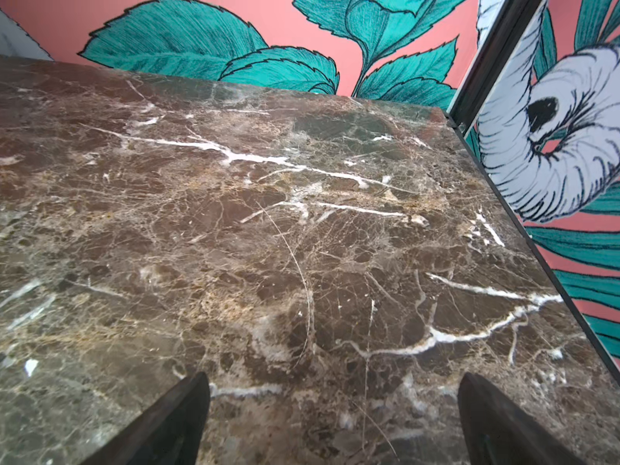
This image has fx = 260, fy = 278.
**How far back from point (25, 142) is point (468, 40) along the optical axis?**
about 0.109 m

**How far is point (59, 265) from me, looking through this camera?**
about 0.183 m

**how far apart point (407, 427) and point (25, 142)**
about 0.364 m

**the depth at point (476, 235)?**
about 0.232 m

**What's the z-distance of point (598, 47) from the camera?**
about 0.243 m

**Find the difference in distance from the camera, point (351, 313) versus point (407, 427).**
about 0.038 m

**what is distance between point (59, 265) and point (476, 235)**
about 0.322 m

